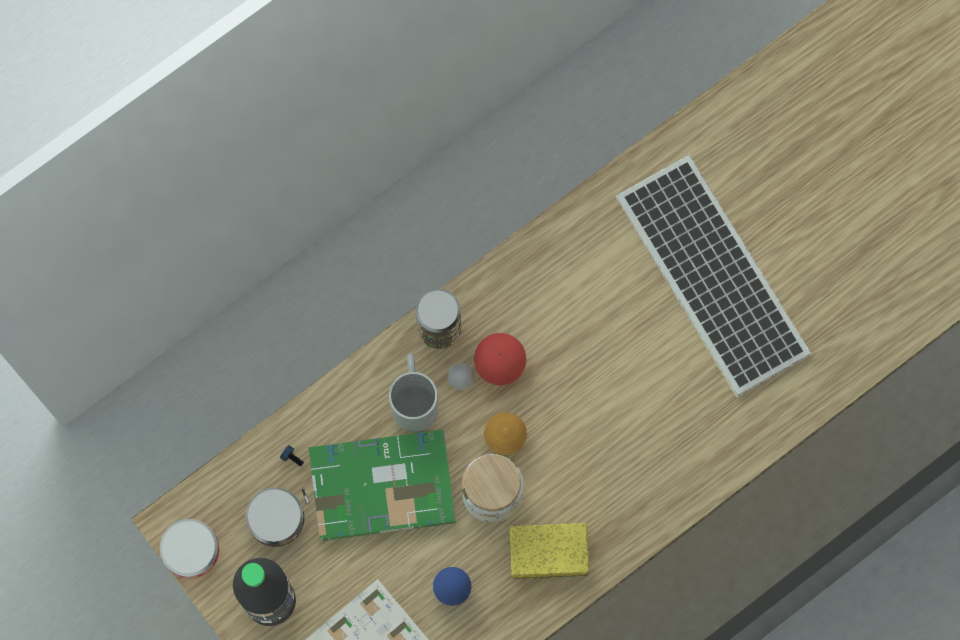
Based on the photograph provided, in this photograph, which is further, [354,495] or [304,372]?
[304,372]

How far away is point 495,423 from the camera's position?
12.922 feet

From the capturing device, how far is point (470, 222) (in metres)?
4.791

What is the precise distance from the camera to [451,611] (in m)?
3.932

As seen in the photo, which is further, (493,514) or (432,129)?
(432,129)

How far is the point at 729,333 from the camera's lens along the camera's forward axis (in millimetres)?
4006

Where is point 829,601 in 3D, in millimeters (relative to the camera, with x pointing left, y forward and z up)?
(-606, 4639, -488)

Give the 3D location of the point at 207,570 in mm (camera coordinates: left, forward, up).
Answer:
(400, 3925, -368)

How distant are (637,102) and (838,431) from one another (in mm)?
697

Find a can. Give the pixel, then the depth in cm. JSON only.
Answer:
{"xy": [438, 318], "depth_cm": 390.4}

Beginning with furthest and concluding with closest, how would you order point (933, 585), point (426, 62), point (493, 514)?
1. point (933, 585)
2. point (426, 62)
3. point (493, 514)

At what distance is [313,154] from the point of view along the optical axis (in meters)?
4.321

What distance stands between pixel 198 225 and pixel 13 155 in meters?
0.726

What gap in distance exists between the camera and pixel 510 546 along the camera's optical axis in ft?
12.867

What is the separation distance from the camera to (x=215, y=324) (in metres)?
4.751

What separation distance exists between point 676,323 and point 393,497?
0.502 metres

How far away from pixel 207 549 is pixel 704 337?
803 millimetres

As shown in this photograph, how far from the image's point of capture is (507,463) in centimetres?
387.4
